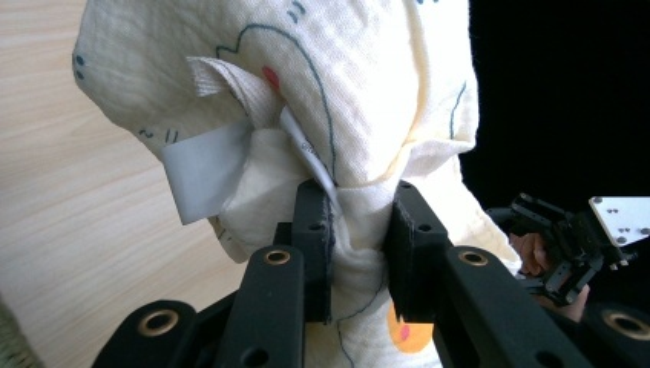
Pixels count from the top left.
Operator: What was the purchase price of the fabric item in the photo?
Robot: The purchase price cannot be determined from the photo.
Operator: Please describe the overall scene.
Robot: A black two-jawed gripper holds a bunched, cream-coloured cloth printed with dark line drawings and small coloured patches, with pale tags attached to it. A light wood-grain surface lies on the left, while the upper right of the background is very dark. Another black mechanical device with a pale plate is visible at the right edge, near what appears to be part of a hand.
Operator: Give an estimate of the distance between the cloth at pixel (322, 98) and pixel (292, 193). (Unit: centimetres) Leave out the unit.
Robot: 2.9
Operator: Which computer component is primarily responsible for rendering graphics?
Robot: The graphics processing unit (GPU).
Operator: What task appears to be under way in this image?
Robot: A gripper appears to be grasping and handling a piece of cloth, possibly in order to lift or fold it.
